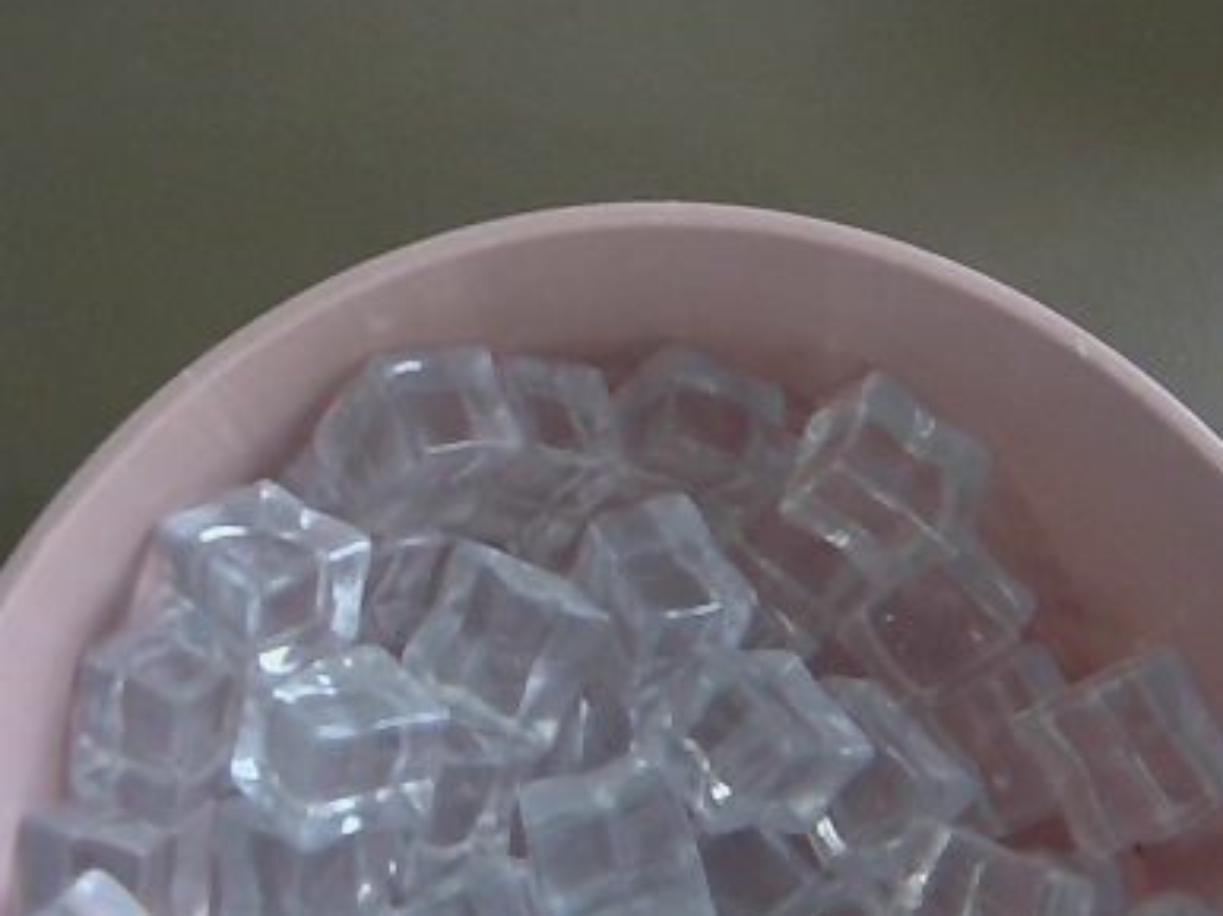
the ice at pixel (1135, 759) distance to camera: 22.4 cm
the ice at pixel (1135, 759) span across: 2.7 cm
